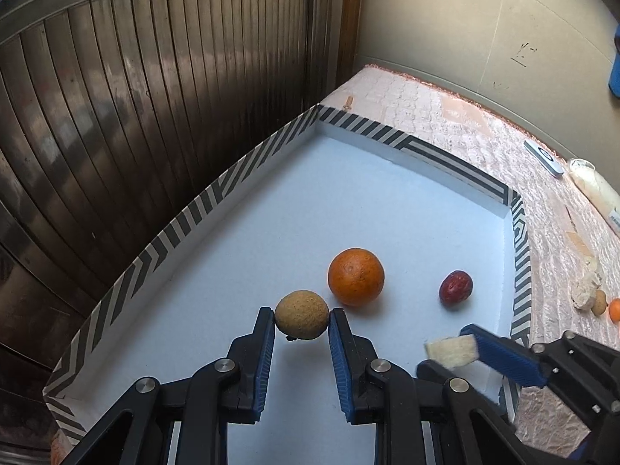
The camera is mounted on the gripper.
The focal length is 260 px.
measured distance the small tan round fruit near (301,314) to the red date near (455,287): 0.105 metres
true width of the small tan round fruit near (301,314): 0.024 metres
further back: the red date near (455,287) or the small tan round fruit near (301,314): the red date
